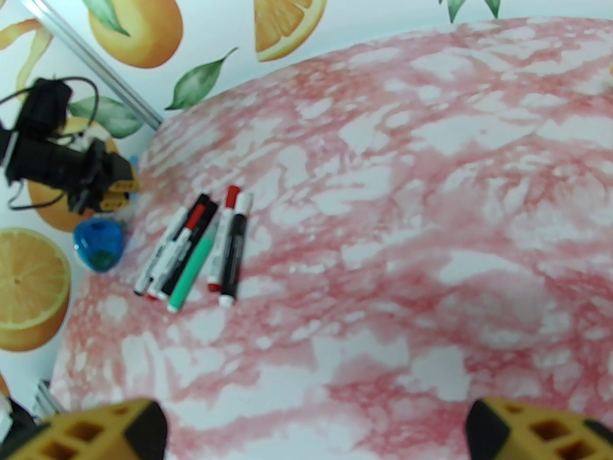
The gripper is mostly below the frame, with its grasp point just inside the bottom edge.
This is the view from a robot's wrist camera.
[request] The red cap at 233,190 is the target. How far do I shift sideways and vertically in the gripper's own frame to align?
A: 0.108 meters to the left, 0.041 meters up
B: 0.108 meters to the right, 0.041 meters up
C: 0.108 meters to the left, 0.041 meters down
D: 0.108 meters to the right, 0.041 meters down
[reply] C
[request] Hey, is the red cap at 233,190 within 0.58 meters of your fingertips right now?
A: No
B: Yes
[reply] B
